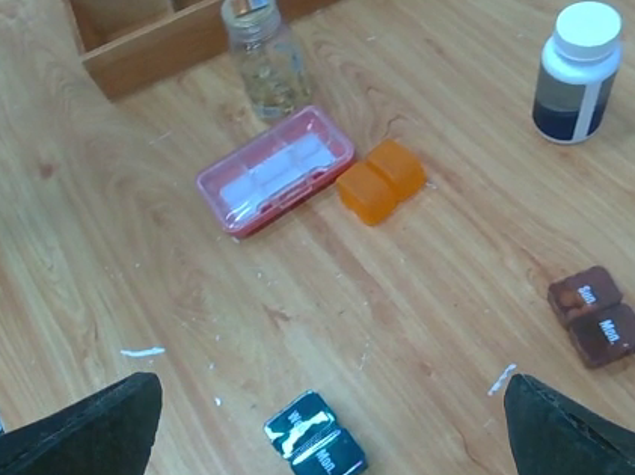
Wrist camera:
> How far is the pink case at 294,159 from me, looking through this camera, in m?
0.456 m
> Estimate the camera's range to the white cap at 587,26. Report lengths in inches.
14.3 in
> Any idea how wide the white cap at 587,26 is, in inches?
1.5 in
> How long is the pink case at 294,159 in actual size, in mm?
115 mm
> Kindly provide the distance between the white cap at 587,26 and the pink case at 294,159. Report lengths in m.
0.221 m
